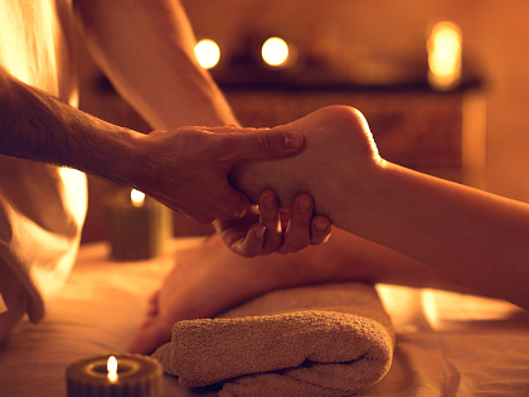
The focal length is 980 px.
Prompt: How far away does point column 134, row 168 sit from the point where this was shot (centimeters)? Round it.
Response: Looks like 112 centimetres.

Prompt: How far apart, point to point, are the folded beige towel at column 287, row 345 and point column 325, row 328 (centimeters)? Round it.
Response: Just about 4 centimetres.

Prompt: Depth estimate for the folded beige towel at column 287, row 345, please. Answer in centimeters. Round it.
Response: Its depth is about 103 centimetres.

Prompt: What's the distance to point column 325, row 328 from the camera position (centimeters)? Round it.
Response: 104 centimetres.

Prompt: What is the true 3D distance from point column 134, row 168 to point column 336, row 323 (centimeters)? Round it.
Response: About 30 centimetres apart.

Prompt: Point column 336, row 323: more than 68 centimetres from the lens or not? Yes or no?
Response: yes

